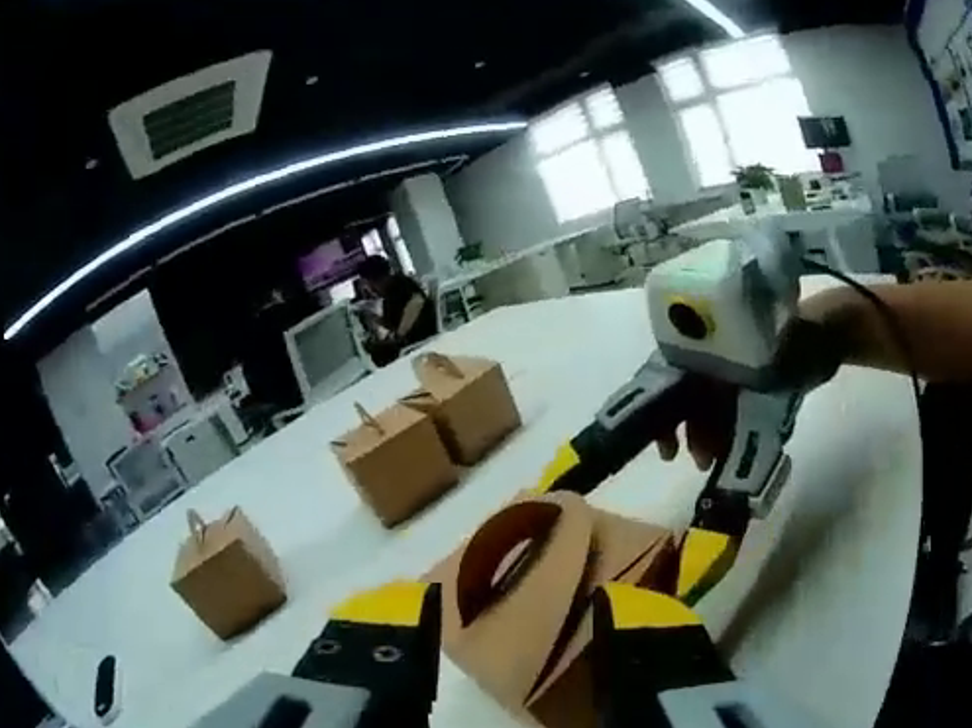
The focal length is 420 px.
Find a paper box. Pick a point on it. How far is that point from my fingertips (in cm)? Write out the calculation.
Where the fingertips would meet: pixel (497, 557), depth ≈ 12.4 cm
Paper box: pixel (393, 460), depth ≈ 39.3 cm
Ahead = object depth − fingertip depth = 39.3 − 12.4 = 26.9 cm
Right of the fingertips ≈ -10.7 cm
Down from the fingertips ≈ 1.1 cm
Total distance = √(ahead² + right² + down²) = √(26.9² + (-10.7)² + 1.1²) = 29.0 cm
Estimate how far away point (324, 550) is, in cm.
39.9
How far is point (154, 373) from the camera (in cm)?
271.6
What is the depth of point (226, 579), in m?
0.297
